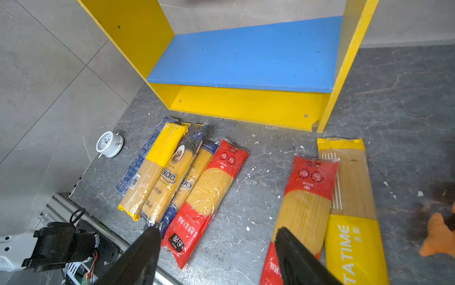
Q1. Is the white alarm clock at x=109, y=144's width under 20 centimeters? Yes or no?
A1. Yes.

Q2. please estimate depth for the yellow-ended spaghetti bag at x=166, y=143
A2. Roughly 18.4 inches.

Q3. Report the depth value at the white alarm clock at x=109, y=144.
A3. Roughly 22.3 inches.

